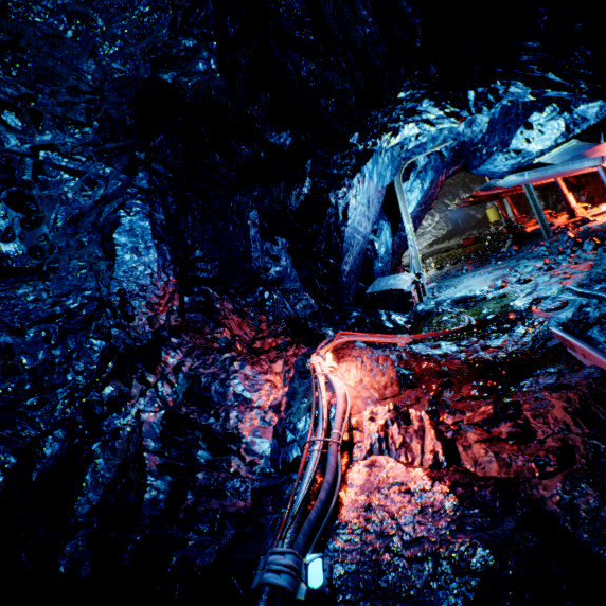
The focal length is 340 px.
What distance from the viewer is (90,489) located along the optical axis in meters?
2.70

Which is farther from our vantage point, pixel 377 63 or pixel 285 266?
pixel 285 266

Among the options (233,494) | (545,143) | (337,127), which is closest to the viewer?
(233,494)

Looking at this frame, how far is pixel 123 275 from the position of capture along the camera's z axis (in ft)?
12.9

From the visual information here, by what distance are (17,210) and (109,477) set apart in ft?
7.35

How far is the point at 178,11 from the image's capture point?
2.82 metres

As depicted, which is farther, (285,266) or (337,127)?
(285,266)

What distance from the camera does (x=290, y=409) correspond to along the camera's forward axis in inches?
149

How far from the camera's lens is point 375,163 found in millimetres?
8160

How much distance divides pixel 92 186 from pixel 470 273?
9.59 metres

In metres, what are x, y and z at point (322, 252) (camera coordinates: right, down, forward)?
(0.46, -1.17, 7.94)

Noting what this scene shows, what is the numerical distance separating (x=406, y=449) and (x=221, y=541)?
5.51 ft

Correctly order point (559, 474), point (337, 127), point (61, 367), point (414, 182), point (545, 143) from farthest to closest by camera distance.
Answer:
point (414, 182)
point (545, 143)
point (337, 127)
point (61, 367)
point (559, 474)

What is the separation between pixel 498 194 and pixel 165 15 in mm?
15131

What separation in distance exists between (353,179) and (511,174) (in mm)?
4539

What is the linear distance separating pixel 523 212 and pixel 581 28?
62.8ft

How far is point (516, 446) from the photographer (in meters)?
2.64

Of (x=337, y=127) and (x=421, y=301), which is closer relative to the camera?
(x=337, y=127)

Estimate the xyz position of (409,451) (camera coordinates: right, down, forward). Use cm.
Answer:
(94, 132, 297)

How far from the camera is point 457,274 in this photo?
34.8ft

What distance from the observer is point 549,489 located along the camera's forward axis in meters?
2.12

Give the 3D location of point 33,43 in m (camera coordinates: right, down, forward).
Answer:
(-1.74, -1.67, 2.24)

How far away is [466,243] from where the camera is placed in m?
18.8
